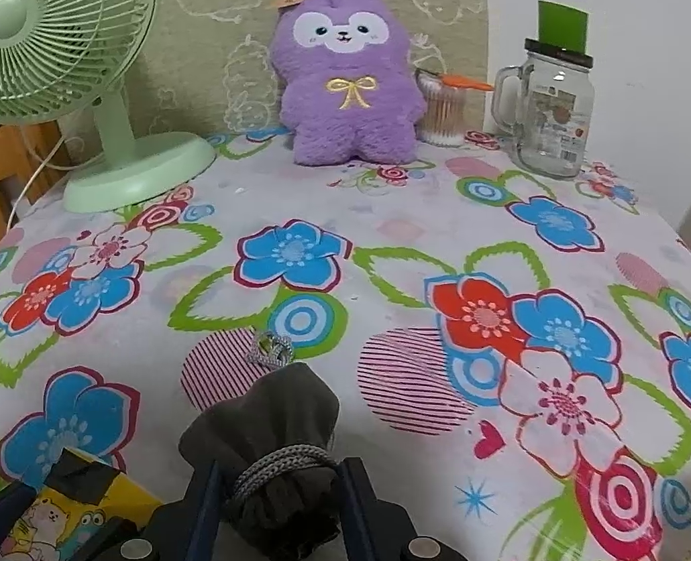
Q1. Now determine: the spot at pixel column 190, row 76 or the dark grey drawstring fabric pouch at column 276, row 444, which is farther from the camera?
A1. spot at pixel column 190, row 76

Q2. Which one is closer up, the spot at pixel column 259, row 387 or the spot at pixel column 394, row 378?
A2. spot at pixel column 259, row 387

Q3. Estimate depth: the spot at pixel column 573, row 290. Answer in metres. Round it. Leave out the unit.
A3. 0.24

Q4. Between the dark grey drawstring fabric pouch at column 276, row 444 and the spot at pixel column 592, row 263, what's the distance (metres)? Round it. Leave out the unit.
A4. 0.27

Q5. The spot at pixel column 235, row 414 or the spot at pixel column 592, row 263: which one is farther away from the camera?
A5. spot at pixel column 592, row 263

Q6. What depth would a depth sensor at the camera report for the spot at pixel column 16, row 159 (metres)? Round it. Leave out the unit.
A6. 0.42

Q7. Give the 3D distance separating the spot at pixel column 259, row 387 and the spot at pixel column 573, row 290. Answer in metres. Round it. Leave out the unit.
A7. 0.21

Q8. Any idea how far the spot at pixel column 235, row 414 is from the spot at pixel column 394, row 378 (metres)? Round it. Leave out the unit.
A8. 0.09

